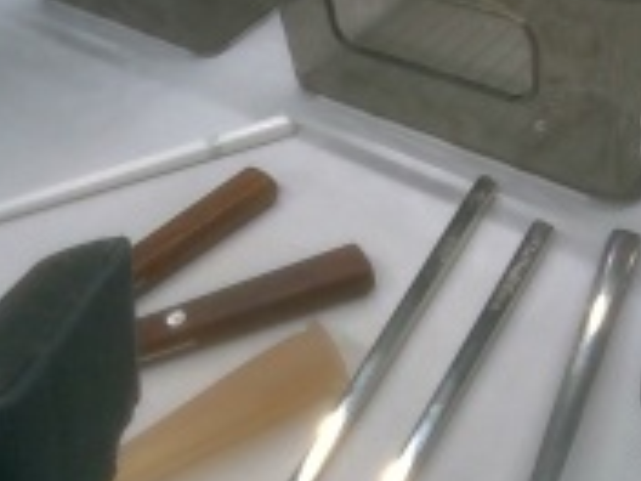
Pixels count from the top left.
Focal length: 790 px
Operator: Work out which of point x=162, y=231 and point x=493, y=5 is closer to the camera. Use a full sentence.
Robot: Of point x=162, y=231 and point x=493, y=5, the camera is closer to point x=493, y=5.
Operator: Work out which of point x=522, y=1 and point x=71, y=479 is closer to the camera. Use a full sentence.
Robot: Of point x=522, y=1 and point x=71, y=479, the camera is closer to point x=71, y=479.
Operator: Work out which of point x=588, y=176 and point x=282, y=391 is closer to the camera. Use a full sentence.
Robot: Of point x=588, y=176 and point x=282, y=391, the camera is closer to point x=282, y=391.
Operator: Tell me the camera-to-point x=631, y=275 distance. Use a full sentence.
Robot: Measured from the camera, point x=631, y=275 is 235 millimeters away.
